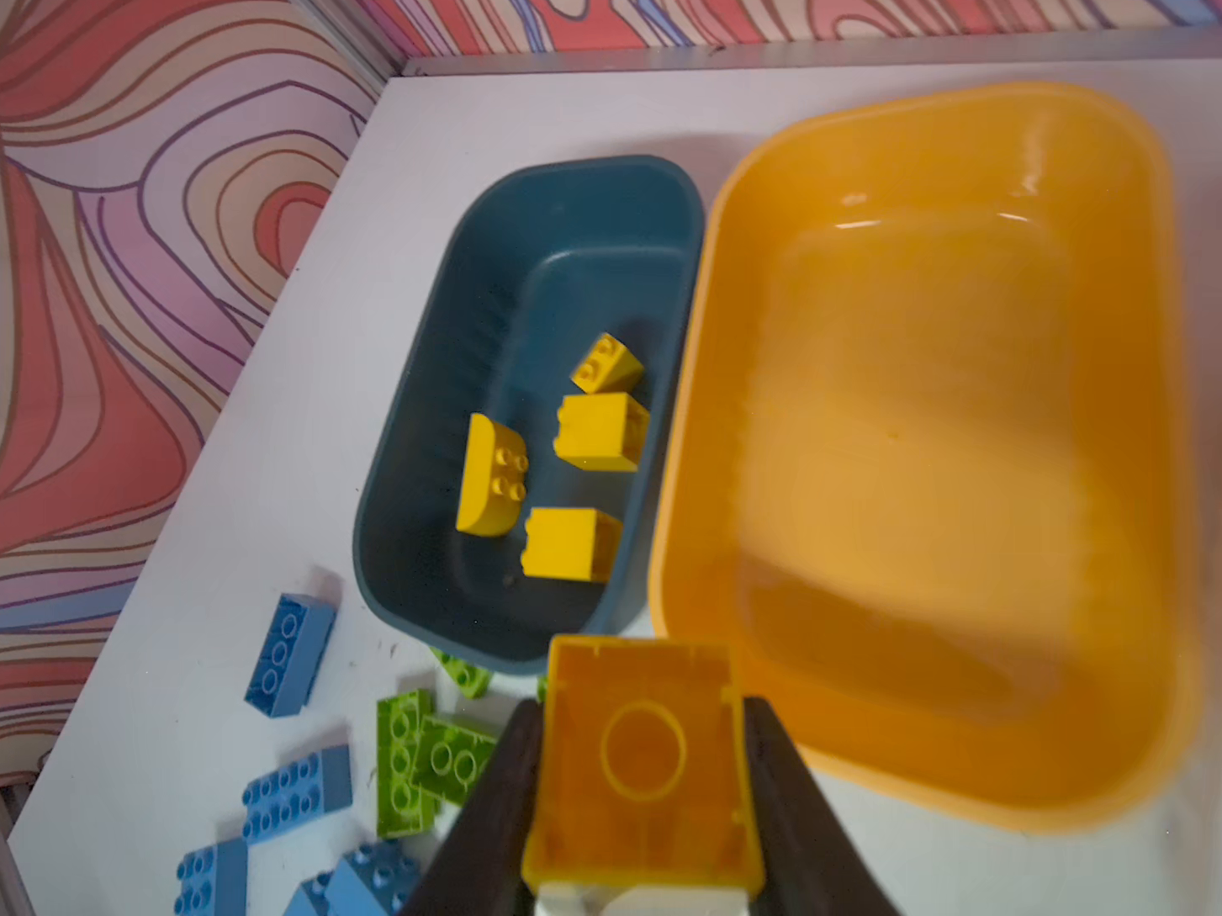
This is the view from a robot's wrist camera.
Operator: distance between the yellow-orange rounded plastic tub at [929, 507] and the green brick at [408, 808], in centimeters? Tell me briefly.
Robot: Close to 30.0 centimetres.
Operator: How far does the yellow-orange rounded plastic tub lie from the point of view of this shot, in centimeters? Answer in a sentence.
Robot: The camera is 24.2 centimetres from the yellow-orange rounded plastic tub.
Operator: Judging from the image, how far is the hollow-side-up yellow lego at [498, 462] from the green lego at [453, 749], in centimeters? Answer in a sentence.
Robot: It comes to 14.0 centimetres.
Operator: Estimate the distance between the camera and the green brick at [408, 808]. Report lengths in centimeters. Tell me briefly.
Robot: Somewhere near 30.2 centimetres.
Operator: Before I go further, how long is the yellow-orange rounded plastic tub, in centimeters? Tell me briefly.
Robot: Roughly 24.5 centimetres.
